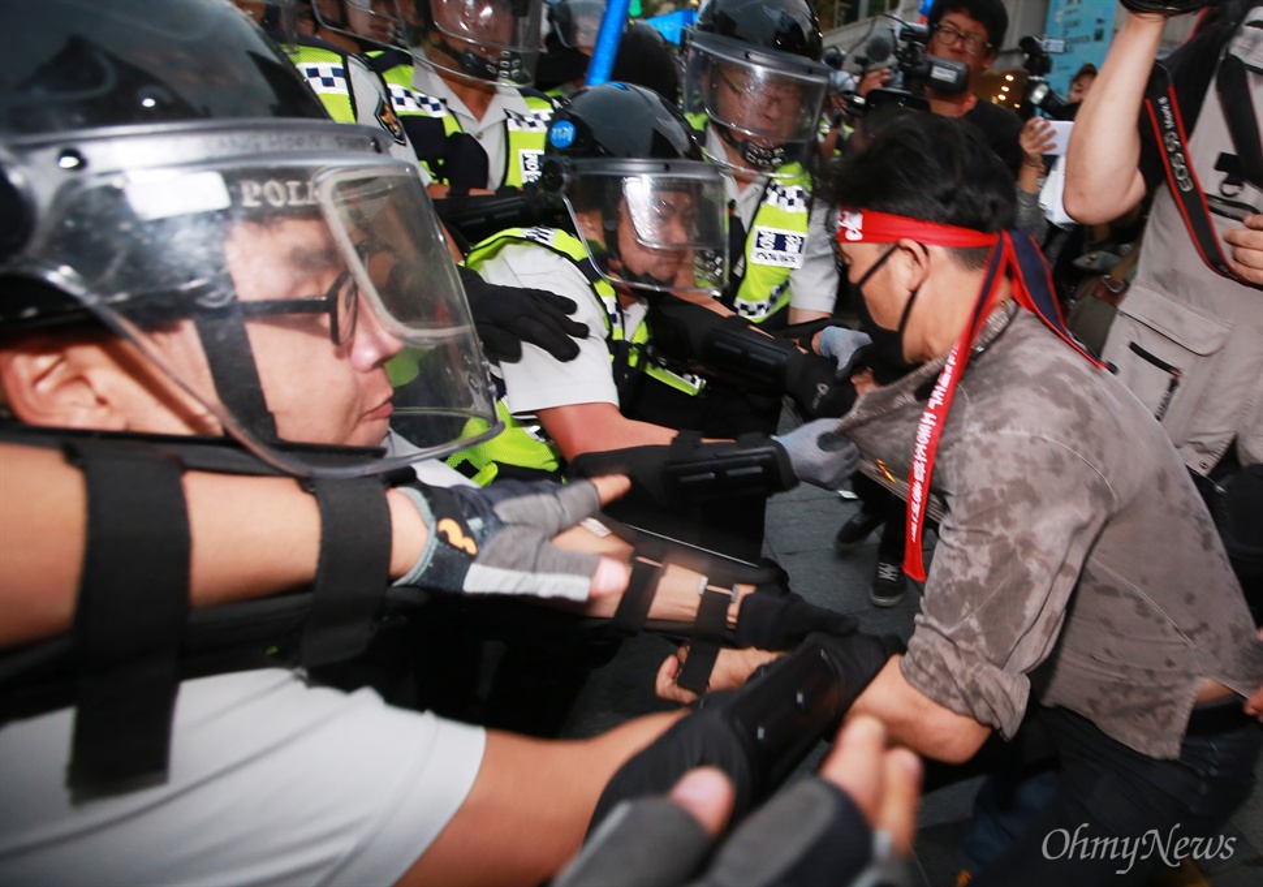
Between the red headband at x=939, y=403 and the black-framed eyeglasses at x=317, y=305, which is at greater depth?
red headband
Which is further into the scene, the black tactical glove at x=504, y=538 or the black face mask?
black face mask
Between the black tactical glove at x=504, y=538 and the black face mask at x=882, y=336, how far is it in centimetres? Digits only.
54.0
